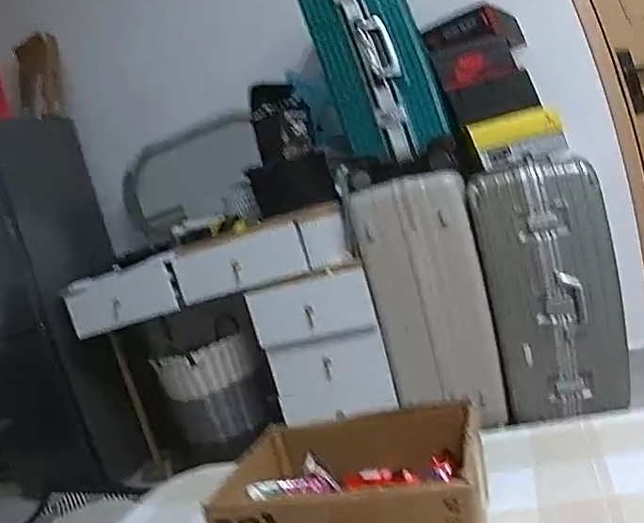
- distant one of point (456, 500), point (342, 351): point (342, 351)
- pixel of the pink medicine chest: no pink medicine chest in view
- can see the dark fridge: yep
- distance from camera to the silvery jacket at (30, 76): not visible
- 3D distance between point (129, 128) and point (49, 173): 1.2 ft
